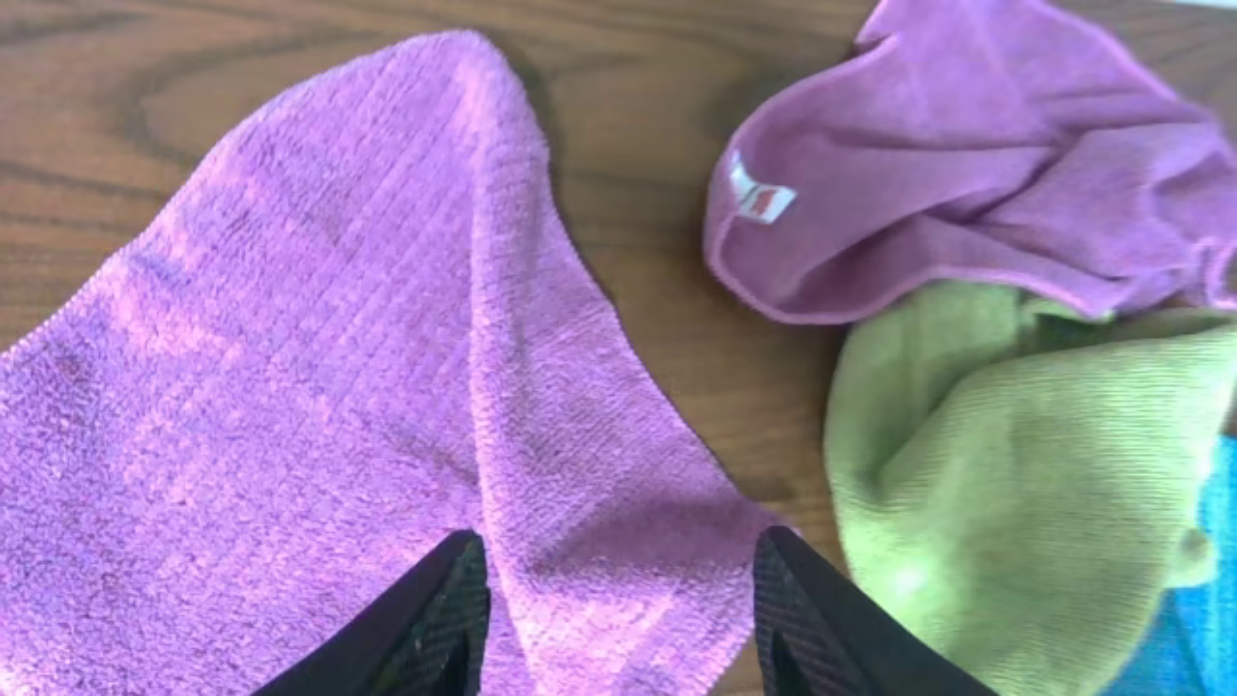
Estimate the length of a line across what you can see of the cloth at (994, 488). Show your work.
Physical span: about 13.1 cm
Endpoints: (828, 470), (1195, 511)
Apparent span = sqrt((1195 - 828)^2 + (511 - 470)^2) = 369 px
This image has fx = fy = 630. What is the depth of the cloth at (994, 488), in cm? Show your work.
Depth = focal length * physical span / apparent span = 630 * 13.1 / 369 = 22.4 cm
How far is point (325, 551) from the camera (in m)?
0.221
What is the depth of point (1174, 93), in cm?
33.4
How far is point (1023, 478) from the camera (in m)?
0.233
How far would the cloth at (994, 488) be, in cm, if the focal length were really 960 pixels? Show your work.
Depth = focal length * physical span / apparent span = 960 * 13.1 / 369 = 34.1 cm
